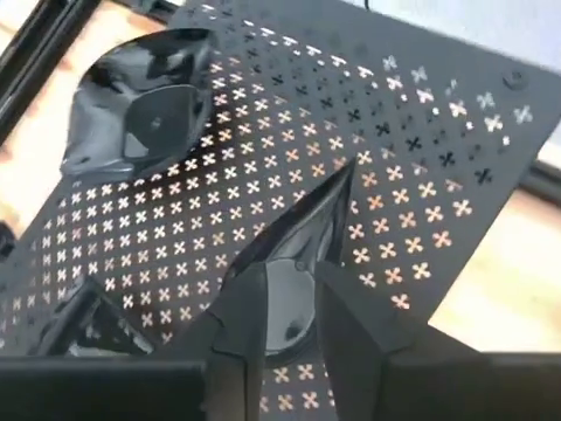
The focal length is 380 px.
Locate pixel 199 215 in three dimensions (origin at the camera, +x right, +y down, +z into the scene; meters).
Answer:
(-0.044, 0.003, 0.200)

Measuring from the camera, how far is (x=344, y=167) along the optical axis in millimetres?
169

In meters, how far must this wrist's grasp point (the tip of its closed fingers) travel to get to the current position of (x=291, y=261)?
0.061

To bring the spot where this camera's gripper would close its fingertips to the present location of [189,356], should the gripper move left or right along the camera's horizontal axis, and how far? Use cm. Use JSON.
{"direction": "left", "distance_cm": 1.7}

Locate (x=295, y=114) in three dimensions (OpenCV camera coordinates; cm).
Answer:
(0.7, -5.0, 20.0)

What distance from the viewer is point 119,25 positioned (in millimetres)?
447

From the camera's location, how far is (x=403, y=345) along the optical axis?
6.3 cm

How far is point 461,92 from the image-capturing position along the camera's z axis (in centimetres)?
17.8

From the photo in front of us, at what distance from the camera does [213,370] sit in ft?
0.114

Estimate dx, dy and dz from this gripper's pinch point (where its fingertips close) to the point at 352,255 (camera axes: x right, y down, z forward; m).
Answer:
(0.028, 0.001, 0.063)

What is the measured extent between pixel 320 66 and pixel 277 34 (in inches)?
1.38

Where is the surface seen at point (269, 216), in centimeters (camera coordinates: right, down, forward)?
(-0.6, 0.3, 18.9)

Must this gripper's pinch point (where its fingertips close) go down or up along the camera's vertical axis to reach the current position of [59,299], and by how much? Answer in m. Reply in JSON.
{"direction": "down", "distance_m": 0.033}

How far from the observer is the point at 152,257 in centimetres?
20.2

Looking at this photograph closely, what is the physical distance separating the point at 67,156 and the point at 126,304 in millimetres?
87

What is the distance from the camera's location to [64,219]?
224 millimetres

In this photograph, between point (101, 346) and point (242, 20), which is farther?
point (242, 20)

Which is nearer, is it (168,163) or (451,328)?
(168,163)

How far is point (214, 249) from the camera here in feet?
0.634

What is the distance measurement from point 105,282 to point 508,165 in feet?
0.678

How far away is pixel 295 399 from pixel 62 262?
154 millimetres

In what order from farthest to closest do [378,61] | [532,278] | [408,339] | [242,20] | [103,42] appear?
[103,42] → [532,278] → [242,20] → [378,61] → [408,339]

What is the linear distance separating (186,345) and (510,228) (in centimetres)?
28.8

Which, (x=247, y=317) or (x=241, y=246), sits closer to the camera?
(x=247, y=317)

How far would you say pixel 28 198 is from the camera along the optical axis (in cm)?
42.0

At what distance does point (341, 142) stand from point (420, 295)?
79mm

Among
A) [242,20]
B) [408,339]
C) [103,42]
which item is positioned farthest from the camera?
[103,42]
